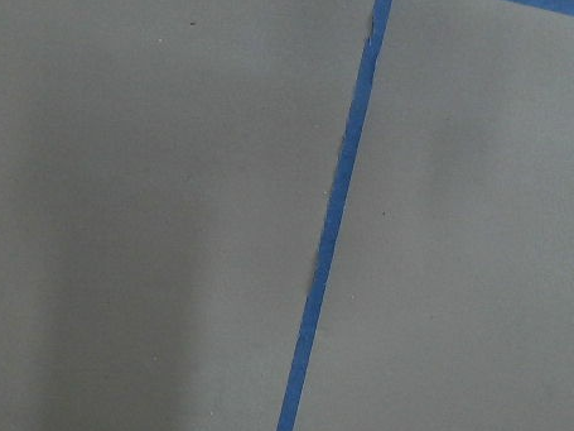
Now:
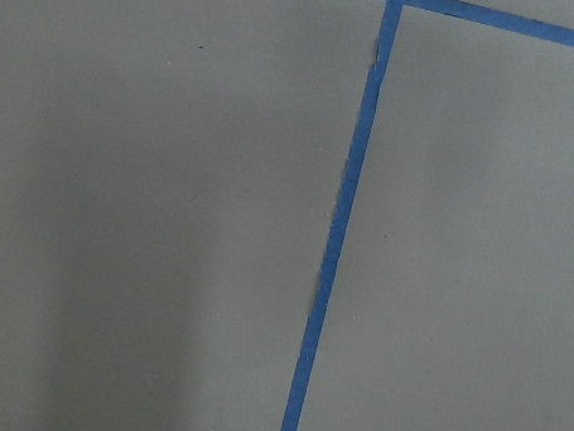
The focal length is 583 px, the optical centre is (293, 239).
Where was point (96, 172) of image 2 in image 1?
[89, 153]
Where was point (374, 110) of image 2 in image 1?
[370, 85]
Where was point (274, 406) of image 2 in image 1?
[274, 387]
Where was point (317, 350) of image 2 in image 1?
[316, 330]
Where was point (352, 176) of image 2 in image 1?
[349, 152]
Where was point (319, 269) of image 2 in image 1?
[317, 248]
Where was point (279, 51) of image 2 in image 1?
[272, 26]
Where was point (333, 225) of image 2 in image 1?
[331, 203]
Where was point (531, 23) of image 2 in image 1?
out of view
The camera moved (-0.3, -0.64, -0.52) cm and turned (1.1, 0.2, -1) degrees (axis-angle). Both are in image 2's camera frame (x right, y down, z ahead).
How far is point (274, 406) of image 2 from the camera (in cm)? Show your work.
Same point in image 1: (274, 387)
Lens distortion: small
With the camera's turn undone = (274, 387) rotated by (-1.1, -0.2, 1) degrees = (269, 399)
Parallax in y = 399 - 406 = -7 px, too small to triangulate
Depth by eye ≈ 37.1 cm
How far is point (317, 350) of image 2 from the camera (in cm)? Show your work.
Same point in image 1: (316, 330)
Lens distortion: small
With the camera's turn undone = (316, 330) rotated by (-1.1, -0.2, 1) degrees = (312, 342)
Parallax in y = 342 - 350 = -8 px, too small to triangulate
Depth by eye ≈ 36.9 cm
